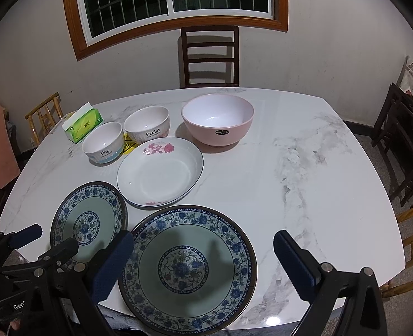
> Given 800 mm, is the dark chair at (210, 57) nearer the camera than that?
nope
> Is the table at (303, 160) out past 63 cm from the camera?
nope
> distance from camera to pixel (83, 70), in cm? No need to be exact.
94 cm
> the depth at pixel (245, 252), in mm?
209 mm
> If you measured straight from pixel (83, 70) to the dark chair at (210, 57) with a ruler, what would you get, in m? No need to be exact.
0.99 m
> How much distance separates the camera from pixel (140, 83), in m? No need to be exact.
1.11 m
